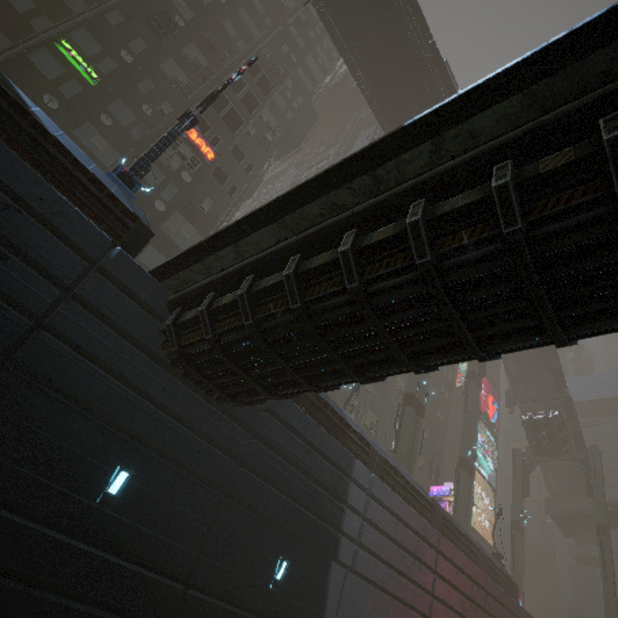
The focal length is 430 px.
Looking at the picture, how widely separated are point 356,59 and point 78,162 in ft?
83.8

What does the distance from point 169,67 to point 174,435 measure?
2750 centimetres

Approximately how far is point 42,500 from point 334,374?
20.6ft

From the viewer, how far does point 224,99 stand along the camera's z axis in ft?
103

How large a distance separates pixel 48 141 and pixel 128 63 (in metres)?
17.7

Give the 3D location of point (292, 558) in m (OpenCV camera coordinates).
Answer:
(-0.48, 7.68, 12.65)

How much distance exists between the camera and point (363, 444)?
1742 centimetres

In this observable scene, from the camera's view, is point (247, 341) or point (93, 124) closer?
point (247, 341)

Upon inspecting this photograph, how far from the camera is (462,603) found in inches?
748

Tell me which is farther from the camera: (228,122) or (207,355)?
(228,122)

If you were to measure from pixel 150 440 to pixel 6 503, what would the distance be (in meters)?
2.84

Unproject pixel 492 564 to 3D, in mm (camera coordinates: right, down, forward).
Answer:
(11064, 15391, 23843)

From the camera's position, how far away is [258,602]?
11386 mm

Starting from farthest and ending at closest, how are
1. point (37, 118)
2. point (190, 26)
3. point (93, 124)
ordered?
point (190, 26) → point (93, 124) → point (37, 118)

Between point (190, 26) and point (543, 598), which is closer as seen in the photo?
point (190, 26)

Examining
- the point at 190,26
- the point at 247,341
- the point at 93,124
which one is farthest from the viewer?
the point at 190,26

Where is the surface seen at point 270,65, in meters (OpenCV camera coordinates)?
(-2.68, -18.37, 35.91)

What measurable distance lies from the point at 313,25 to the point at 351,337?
4440 centimetres

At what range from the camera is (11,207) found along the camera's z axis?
9737 mm

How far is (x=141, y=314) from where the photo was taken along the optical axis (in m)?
11.2

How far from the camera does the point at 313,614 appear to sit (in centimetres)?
1262

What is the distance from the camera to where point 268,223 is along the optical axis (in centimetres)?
951

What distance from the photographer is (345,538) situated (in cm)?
1439
